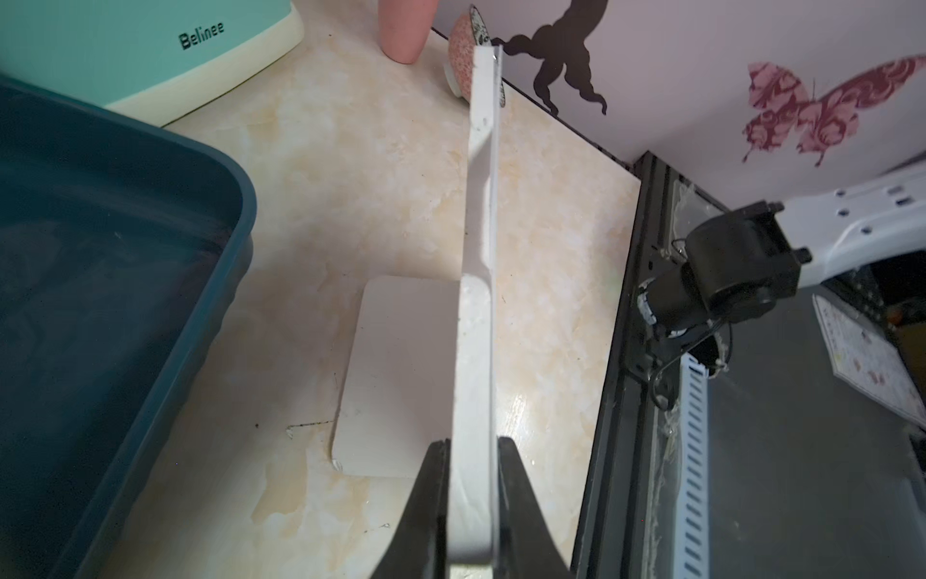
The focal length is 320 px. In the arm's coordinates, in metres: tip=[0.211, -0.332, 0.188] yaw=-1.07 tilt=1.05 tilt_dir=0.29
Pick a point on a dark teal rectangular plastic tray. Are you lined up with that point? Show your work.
Dark teal rectangular plastic tray: pixel (130, 208)
Spot straight below the gripper: (387, 477)
Offset right in the picture ≈ -0.220 m
Offset up in the picture ≈ 0.169 m
Picture right, in the arm's axes = (cos(yaw), sin(yaw)) = (cos(-1.07), sin(-1.07)) = (0.480, -0.877)
Picture up, in the arm's axes = (-sin(yaw), cos(yaw)) = (0.877, 0.480)
Move = offset right × picture right + offset up × picture up = -0.220 × (0.480, -0.877) + 0.169 × (0.877, 0.480) = (0.043, 0.274) m
Goal = tip + move = (0.211, -0.332) + (0.043, 0.274) = (0.254, -0.058) m
Length of the move = √(0.043² + 0.274²) = 0.277 m
Lined up (within 0.02 m)? 0.277 ≥ 0.02, so no
